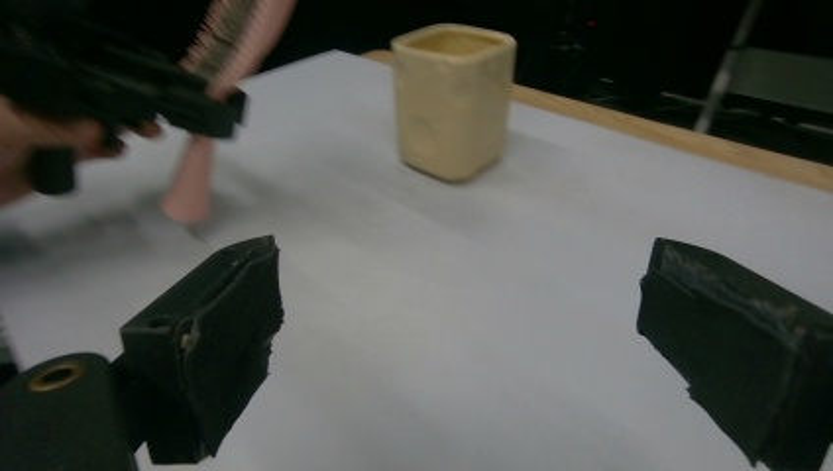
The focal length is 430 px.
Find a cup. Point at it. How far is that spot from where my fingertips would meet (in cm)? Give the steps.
Where the fingertips would meet: at (449, 259), depth: about 11.2 cm
Cup: at (452, 57), depth: about 30.7 cm
Forward = object depth - fingertip depth = 30.7 - 11.2 = 19.5 cm
Right of the fingertips: about 1.8 cm
Down from the fingertips: about -13.4 cm
Straight-line distance = sqrt(forward^2 + right^2 + down^2) = sqrt(19.5^2 + 1.8^2 + (-13.4)^2) = 23.7 cm
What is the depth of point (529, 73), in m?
1.60
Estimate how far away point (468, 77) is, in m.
0.31
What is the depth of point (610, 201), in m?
0.35
